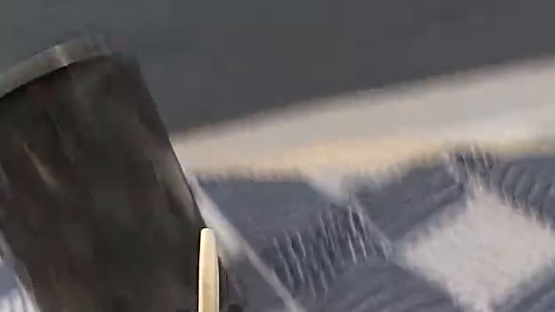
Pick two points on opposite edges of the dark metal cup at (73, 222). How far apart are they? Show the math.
Real size ≈ 9.3 cm
Edges: (11, 260), (177, 160)
Apparent size = sqrt((177 - 11)^2 + (260 - 160)^2) = 194 px
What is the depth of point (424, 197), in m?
0.324
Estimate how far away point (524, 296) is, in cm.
22.9
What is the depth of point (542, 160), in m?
0.283
